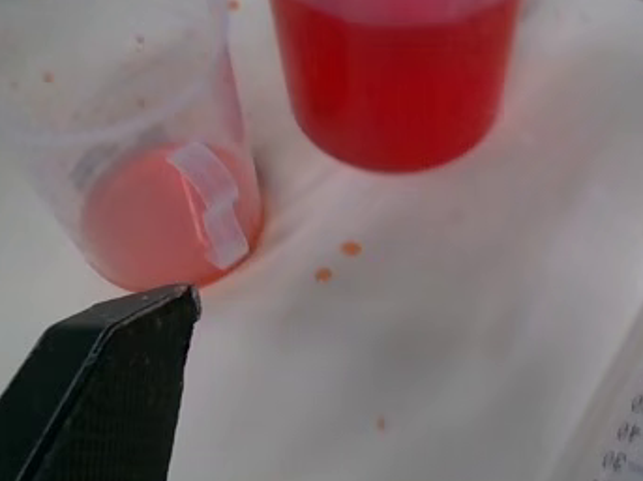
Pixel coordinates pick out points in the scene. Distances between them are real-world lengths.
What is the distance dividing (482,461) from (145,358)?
6.72 inches

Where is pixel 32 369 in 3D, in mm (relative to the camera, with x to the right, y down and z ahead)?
(-28, 12, 73)

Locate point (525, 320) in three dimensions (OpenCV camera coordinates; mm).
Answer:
(71, 28, 256)

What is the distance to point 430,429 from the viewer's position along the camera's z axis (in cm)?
23.6

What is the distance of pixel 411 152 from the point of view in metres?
0.285

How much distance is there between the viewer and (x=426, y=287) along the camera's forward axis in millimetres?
267

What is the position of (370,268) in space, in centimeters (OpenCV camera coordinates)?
(1.8, 1.0, 27.4)

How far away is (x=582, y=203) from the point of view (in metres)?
0.282

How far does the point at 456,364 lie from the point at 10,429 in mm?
199

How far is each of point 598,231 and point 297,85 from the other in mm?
124

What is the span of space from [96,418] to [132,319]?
1.3 centimetres

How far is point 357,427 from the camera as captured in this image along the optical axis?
239 millimetres

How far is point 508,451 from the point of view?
9.02 inches

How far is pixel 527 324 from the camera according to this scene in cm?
25.5

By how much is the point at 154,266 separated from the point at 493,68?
0.452ft

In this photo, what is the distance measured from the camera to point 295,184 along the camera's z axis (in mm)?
297

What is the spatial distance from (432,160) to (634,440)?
0.130 metres

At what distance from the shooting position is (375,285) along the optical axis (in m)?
0.269
